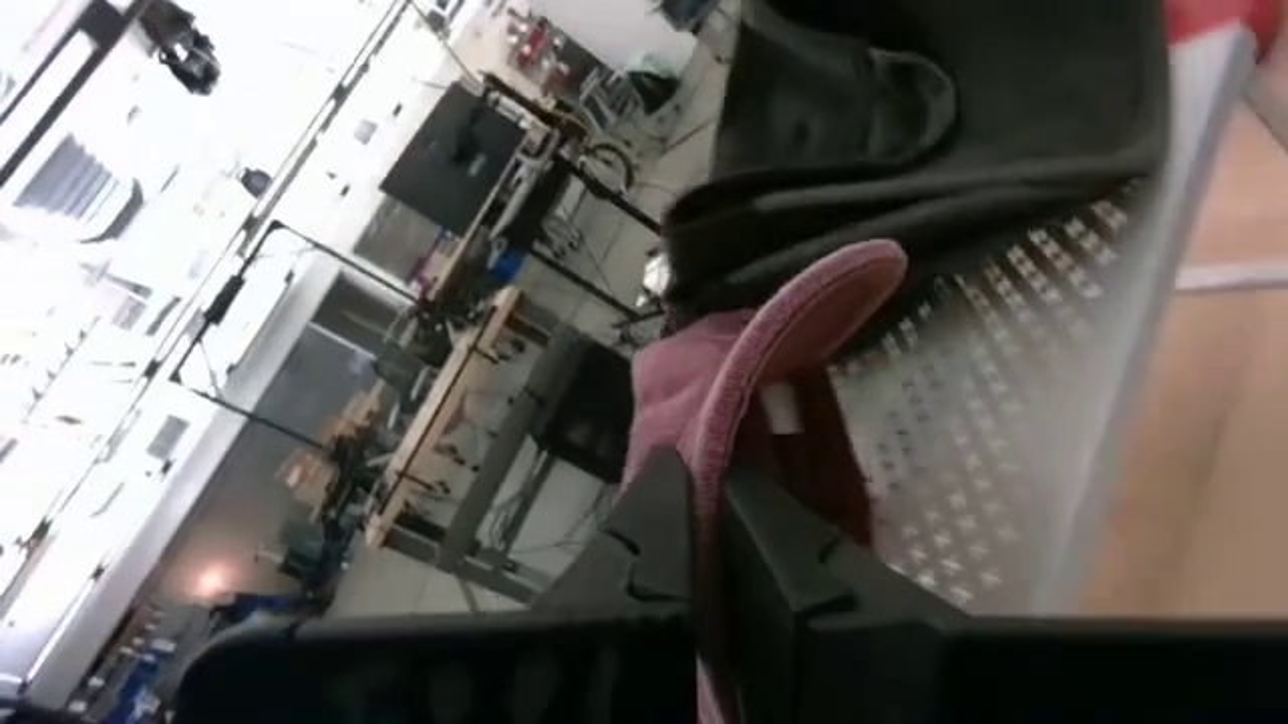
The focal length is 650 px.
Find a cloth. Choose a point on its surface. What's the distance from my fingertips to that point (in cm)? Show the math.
Where the fingertips would meet: pixel (710, 482), depth: about 11.0 cm
Cloth: pixel (936, 119), depth: about 29.3 cm
Forward = object depth - fingertip depth = 29.3 - 11.0 = 18.3 cm
Right of the fingertips: about 12.0 cm
Down from the fingertips: about -13.2 cm
Distance = sqrt(forward^2 + right^2 + down^2) = sqrt(18.3^2 + 12.0^2 + (-13.2)^2) = 25.6 cm
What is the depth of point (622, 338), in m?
3.452
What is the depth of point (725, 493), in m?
0.089
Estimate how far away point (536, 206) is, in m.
3.200
